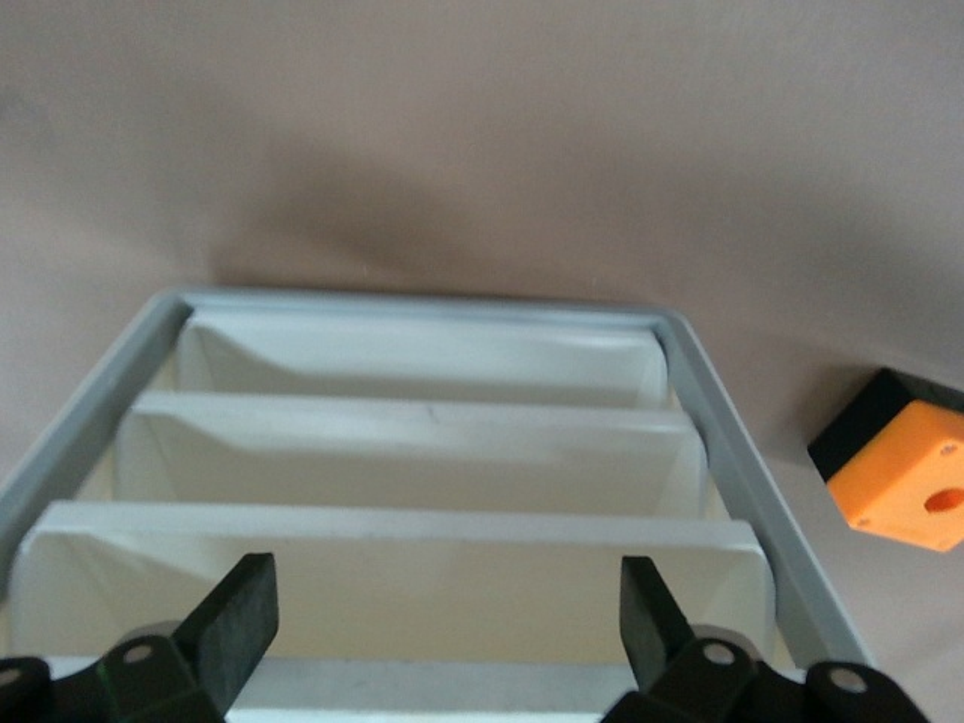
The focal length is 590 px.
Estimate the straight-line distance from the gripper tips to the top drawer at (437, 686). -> 1.1in
